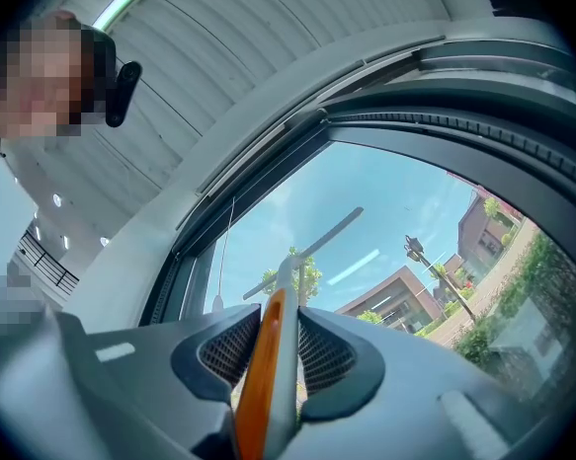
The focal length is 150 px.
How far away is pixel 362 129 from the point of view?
11.69 inches

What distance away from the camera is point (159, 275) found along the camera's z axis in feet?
1.56

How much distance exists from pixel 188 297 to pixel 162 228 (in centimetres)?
40.7

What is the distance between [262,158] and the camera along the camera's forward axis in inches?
18.72

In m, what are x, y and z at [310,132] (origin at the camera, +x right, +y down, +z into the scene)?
(0.074, -0.312, 0.430)

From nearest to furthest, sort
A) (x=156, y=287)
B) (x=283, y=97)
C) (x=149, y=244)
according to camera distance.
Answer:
1. (x=156, y=287)
2. (x=149, y=244)
3. (x=283, y=97)

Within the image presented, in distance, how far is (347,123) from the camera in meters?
0.33

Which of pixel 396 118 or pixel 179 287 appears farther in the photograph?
pixel 179 287

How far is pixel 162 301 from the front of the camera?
0.39m

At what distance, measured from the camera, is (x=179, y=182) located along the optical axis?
0.99 metres

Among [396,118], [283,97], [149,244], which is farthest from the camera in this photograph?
[283,97]

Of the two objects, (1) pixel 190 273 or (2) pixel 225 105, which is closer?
(1) pixel 190 273

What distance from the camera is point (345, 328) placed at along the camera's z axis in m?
0.06

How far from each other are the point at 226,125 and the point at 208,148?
23.5cm

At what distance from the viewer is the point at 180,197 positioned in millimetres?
893

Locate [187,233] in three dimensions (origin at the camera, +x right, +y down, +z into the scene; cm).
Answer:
(-42.5, 1.3, 55.7)

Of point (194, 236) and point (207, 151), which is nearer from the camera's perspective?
point (194, 236)

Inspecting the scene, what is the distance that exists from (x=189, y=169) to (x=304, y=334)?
4.824ft

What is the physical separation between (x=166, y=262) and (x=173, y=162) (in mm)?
1167

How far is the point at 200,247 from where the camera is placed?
59.4 cm

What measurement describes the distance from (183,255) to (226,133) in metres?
0.99

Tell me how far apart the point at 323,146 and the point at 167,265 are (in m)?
0.80

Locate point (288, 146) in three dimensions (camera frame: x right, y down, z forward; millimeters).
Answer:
(4, -274, 454)
